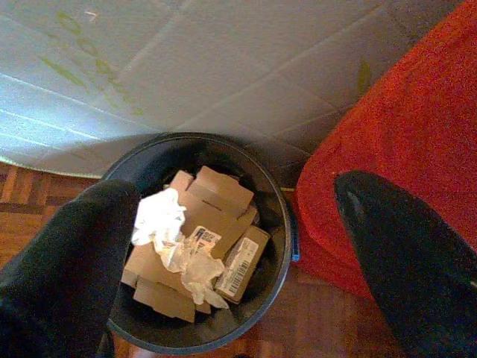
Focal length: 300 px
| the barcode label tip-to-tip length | 10 cm |
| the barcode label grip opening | 4 cm |
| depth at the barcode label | 51 cm |
